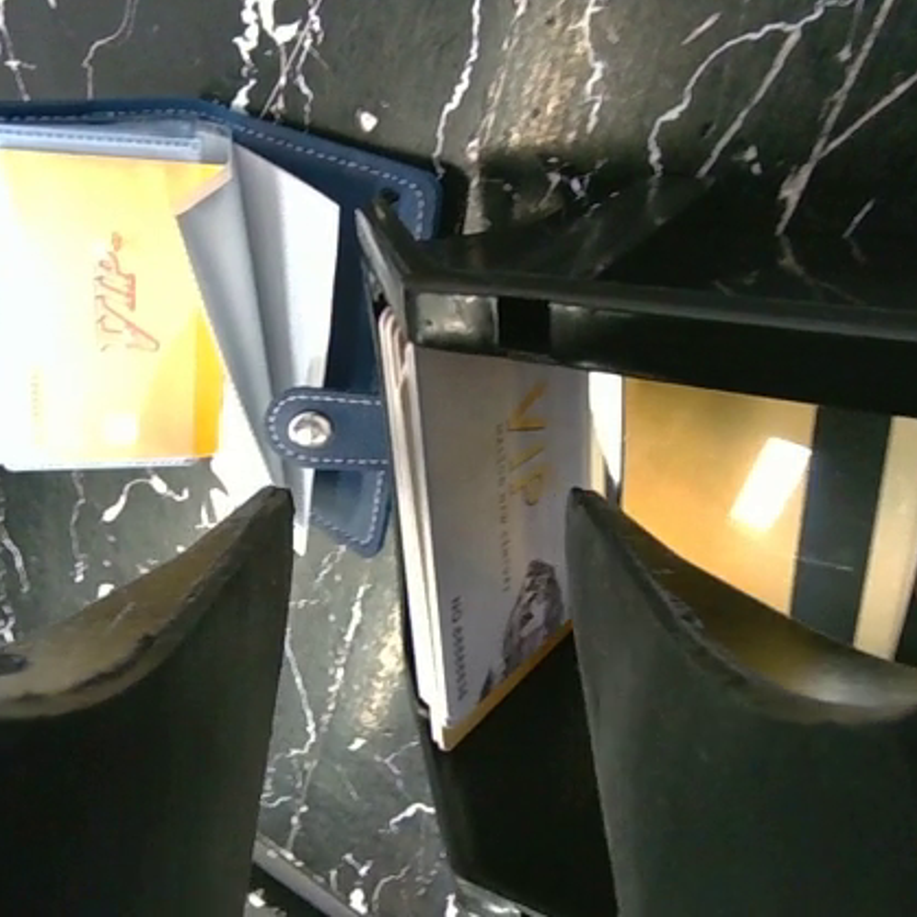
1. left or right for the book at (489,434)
right
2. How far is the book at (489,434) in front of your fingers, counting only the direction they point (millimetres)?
16 millimetres
